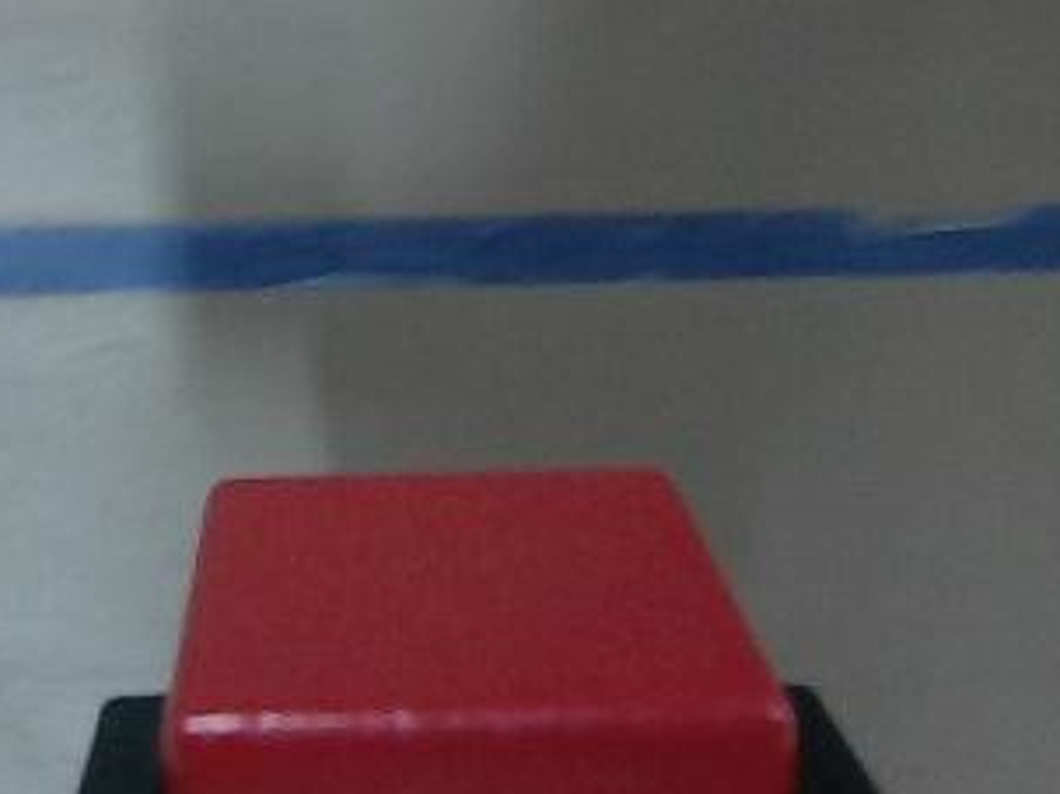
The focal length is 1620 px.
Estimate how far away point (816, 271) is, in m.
0.231
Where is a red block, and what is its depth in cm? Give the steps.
Pixel: (477, 743)
Edges: (166, 752), (792, 752)
Apparent span = 792 - 166 = 626 px
Real span ≈ 5.0 cm
Distance = focal length · real span / apparent span = 1620 · 5.0 / 626 = 12.9 cm
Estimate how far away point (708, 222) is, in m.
0.230
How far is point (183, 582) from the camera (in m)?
0.240
